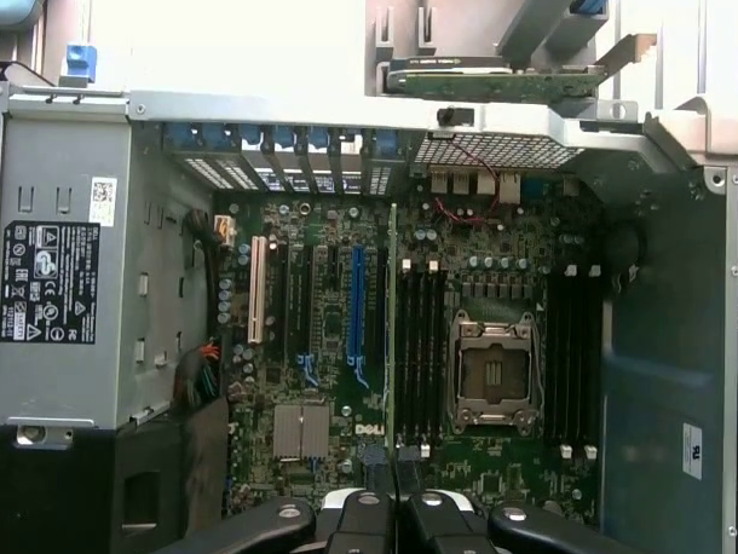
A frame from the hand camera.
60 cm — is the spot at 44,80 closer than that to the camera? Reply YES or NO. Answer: YES.
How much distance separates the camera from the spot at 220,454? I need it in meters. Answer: It's roughly 0.348 m from the lens.
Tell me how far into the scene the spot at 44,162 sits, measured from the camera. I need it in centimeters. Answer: I'd estimate 24.9 cm.
